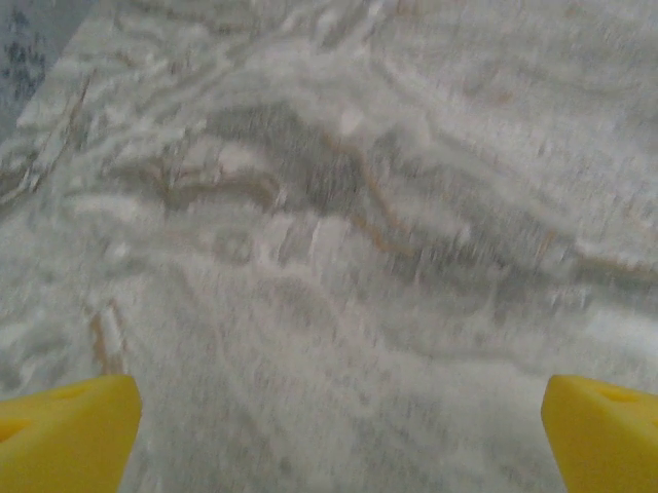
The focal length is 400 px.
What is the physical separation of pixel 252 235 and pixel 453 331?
0.086m

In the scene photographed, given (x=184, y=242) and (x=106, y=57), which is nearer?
(x=184, y=242)

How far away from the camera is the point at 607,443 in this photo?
7.3cm

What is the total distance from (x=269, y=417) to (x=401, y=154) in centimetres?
11.4

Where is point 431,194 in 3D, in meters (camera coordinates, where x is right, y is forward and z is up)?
(0.039, 0.160, 0.021)

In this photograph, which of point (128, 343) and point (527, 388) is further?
point (128, 343)

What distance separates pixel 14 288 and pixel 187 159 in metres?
0.092

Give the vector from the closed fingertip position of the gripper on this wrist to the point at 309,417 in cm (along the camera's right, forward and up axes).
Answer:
(-0.9, 4.0, -2.1)

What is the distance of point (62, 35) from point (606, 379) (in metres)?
0.331

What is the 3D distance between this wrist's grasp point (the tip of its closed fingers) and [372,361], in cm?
4.6

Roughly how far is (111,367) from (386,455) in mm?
105

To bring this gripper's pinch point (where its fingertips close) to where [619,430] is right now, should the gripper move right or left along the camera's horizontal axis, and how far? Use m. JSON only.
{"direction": "right", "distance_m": 0.048}

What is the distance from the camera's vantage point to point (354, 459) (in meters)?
0.126

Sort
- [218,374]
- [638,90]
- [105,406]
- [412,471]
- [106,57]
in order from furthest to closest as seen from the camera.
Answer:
1. [106,57]
2. [638,90]
3. [218,374]
4. [412,471]
5. [105,406]

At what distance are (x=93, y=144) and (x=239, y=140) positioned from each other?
77 mm

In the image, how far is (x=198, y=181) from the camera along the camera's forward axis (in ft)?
0.590

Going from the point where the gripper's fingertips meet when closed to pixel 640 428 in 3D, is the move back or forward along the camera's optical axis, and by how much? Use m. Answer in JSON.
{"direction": "back", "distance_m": 0.027}

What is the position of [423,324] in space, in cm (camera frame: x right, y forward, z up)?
(3.1, 14.0, -2.7)

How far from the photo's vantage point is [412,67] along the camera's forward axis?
0.622 ft

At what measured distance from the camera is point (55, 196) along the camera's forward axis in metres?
0.189

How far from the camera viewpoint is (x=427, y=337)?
13.8 centimetres

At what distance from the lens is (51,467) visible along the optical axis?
6.8 centimetres

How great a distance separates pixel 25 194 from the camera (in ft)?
0.631

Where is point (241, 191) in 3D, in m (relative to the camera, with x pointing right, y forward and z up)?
(-0.040, 0.174, 0.024)

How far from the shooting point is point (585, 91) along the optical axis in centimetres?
17.0

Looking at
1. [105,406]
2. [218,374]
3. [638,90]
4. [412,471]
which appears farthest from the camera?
[638,90]
